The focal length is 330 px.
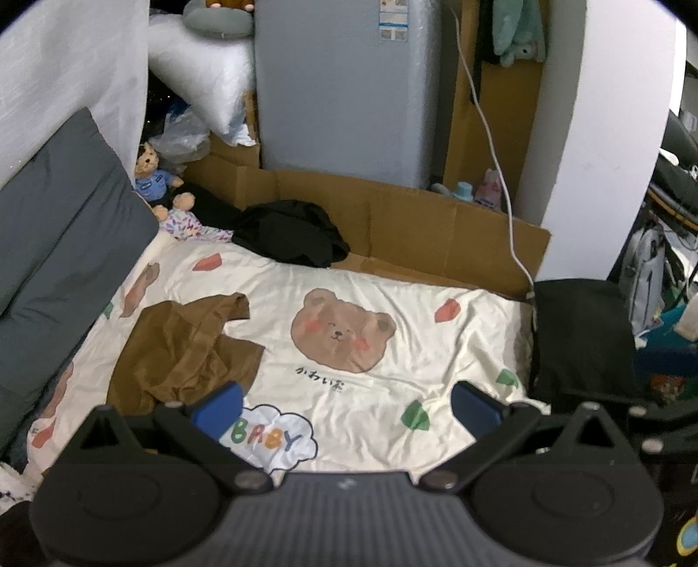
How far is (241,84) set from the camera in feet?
2.244

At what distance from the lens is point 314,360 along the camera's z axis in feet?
2.028

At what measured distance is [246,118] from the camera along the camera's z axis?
0.756 m

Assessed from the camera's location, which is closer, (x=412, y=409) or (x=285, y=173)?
(x=412, y=409)

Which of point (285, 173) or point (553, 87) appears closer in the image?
point (553, 87)

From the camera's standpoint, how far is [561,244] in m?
0.620

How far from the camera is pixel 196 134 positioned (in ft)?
2.384

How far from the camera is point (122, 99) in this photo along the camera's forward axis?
587 millimetres

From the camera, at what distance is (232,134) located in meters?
0.752

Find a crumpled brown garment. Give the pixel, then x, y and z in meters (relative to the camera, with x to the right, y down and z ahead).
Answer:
(183,349), at (-0.335, 0.087, 0.595)

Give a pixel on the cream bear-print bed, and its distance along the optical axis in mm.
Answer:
(393,393), 568 mm

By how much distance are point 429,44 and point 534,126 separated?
392mm

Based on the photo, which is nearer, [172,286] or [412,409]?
[412,409]

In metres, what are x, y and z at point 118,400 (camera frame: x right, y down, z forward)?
(-0.459, 0.186, 0.504)

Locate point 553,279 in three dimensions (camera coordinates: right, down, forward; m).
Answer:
(0.510, -0.068, 0.683)

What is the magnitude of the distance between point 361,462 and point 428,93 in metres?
0.826

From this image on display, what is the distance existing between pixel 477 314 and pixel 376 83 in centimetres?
58.4

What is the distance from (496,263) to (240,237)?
0.679 m

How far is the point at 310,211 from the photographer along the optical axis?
82.4cm
